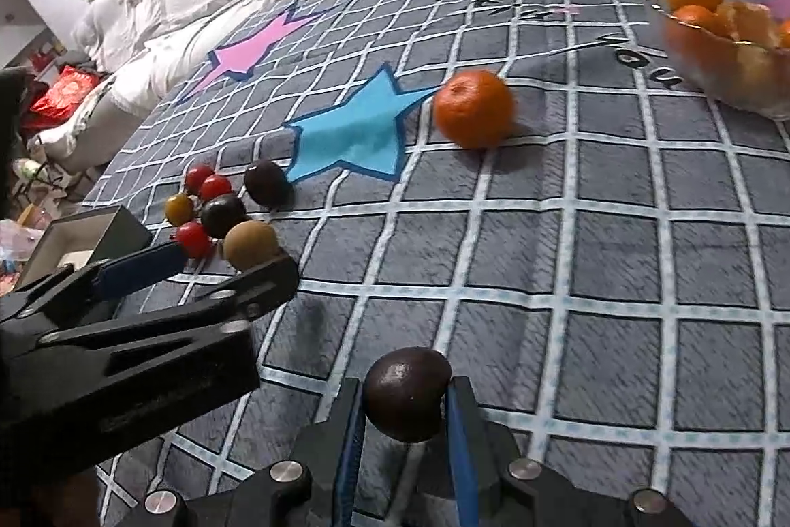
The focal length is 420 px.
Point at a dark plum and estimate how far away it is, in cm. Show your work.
Location: (406, 392)
Opposite edges: (395, 439), (414, 346)
Size in pixels = √((414 − 395)² + (439 − 346)²) = 95 px
Physical size ≈ 2.8 cm
Depth = focal length × physical size / size in pixels = 420 × 2.8 / 95 = 12.4 cm
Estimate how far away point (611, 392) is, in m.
0.116
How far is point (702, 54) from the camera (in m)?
0.138
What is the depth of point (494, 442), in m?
0.087
